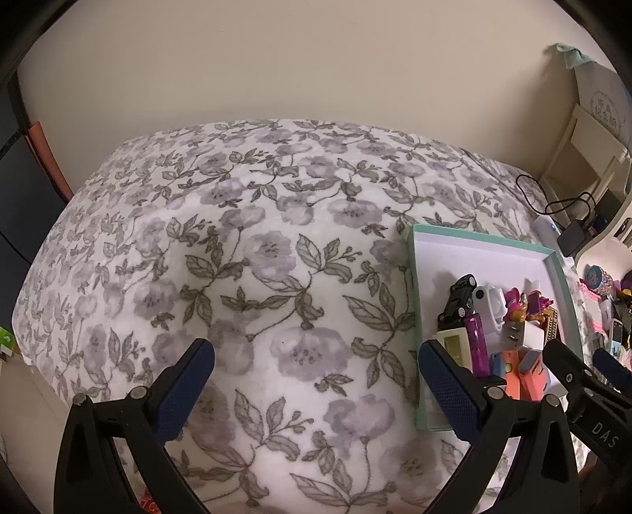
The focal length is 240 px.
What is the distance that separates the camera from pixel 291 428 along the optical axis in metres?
0.194

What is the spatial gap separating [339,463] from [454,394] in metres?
0.169

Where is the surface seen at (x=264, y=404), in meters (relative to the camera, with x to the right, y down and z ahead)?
(-0.049, 0.127, 0.206)

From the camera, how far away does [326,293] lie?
0.879 ft

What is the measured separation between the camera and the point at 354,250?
0.296m

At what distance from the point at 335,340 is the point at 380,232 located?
0.156 metres

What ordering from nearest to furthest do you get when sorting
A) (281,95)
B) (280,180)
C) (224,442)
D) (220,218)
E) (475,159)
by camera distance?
(224,442) < (220,218) < (280,180) < (475,159) < (281,95)

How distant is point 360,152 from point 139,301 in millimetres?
437

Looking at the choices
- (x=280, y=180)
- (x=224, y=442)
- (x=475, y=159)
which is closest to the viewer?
(x=224, y=442)

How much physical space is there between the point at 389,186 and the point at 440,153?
20.0 cm

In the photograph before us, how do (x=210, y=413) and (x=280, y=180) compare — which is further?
(x=280, y=180)

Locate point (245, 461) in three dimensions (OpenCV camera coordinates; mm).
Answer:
(-66, 181, 173)

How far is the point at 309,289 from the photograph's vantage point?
27.1 centimetres

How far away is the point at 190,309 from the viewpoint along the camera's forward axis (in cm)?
25.7

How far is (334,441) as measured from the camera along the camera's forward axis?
0.186 meters

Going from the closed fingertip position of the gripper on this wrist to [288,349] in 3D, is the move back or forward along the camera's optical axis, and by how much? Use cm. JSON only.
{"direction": "forward", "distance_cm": 10.6}

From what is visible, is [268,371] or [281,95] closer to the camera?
[268,371]

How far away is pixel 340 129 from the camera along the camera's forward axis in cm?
45.9

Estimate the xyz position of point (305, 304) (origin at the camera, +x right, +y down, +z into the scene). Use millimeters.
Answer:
(-10, 35, 261)

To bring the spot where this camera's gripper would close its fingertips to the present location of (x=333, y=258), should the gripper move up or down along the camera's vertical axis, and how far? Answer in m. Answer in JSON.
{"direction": "up", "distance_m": 0.051}

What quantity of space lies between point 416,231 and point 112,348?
42.6 centimetres

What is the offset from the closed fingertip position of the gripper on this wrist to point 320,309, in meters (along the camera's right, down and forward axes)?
(0.006, 0.005, 0.128)

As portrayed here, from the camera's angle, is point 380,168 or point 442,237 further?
point 380,168

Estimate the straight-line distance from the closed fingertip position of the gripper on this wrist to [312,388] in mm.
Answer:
115

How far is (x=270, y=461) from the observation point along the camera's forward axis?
17.5 centimetres

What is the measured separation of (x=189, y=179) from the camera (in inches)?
15.19

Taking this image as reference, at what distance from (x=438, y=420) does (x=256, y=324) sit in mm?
213
